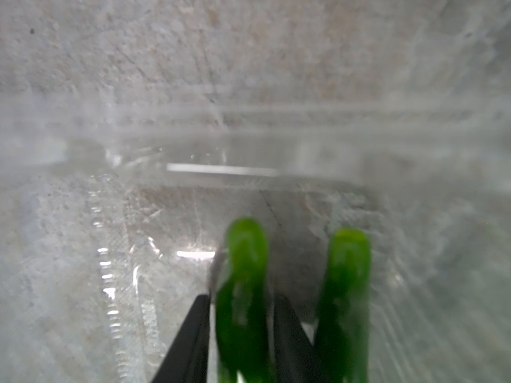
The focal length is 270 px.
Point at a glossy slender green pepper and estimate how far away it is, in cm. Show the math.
Position in the image: (343, 303)
Endpoints: (317, 310), (368, 311)
Apparent size = √((368 − 317)² + (311 − 310)²) = 51 px
Actual size ≈ 1.8 cm
Distance = focal length × actual size / apparent size = 270 × 1.8 / 51 = 9.5 cm
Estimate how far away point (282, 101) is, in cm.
8.2
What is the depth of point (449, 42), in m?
0.071
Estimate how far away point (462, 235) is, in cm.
8.2
